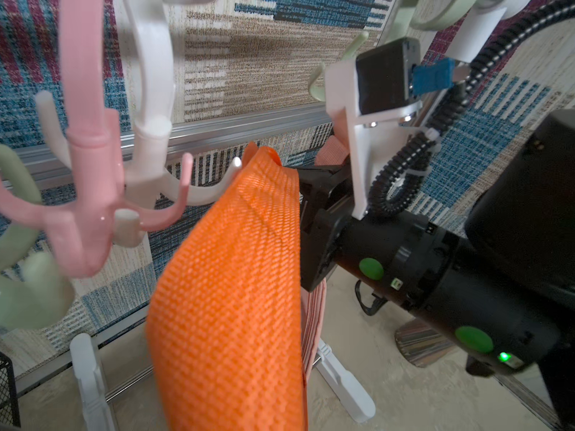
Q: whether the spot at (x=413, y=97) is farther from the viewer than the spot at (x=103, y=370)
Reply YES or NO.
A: NO
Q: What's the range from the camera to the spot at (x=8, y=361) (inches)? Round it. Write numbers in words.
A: Twelve inches
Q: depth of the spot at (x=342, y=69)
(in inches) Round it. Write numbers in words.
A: Six inches
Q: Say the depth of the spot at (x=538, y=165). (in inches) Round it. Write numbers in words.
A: Five inches
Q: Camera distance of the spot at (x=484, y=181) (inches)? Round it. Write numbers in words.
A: Twenty-two inches
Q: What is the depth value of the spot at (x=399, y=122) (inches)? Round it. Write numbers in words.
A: Six inches
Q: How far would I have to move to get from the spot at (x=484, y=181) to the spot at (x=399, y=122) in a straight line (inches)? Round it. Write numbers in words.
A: Twenty-one inches
